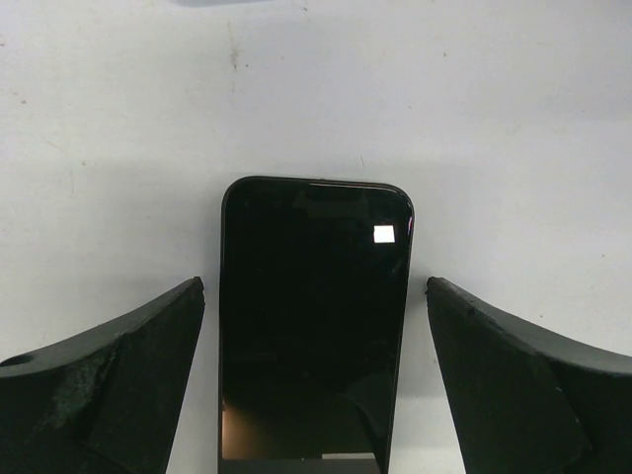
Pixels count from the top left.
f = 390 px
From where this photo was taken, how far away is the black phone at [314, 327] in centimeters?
15.1 centimetres
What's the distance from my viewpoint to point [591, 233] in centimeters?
14.8 centimetres
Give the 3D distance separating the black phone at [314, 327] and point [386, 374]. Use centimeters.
3.5 centimetres
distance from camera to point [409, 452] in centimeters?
16.8 centimetres
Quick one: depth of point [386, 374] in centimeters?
15.4 centimetres
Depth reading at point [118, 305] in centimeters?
15.7 centimetres
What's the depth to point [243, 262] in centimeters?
14.6 centimetres
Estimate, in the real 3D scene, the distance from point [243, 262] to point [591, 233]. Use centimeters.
13.4 centimetres
